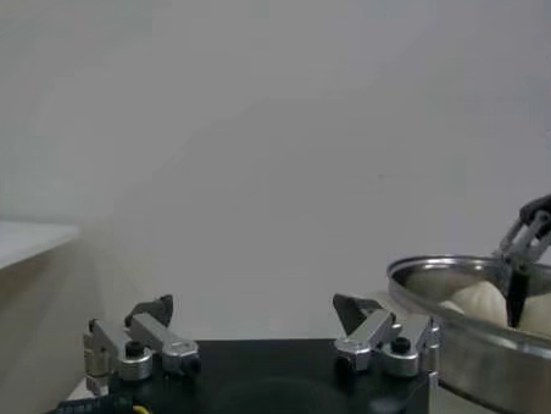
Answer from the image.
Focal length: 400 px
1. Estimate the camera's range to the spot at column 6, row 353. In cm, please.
75.4 centimeters.
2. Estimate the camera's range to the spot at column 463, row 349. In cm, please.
36.0 centimeters.
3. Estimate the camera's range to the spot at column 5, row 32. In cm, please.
68.3 centimeters.
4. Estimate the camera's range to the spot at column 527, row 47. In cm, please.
70.0 centimeters.
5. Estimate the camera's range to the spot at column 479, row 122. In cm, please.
71.4 centimeters.
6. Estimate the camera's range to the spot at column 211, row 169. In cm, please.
71.6 centimeters.
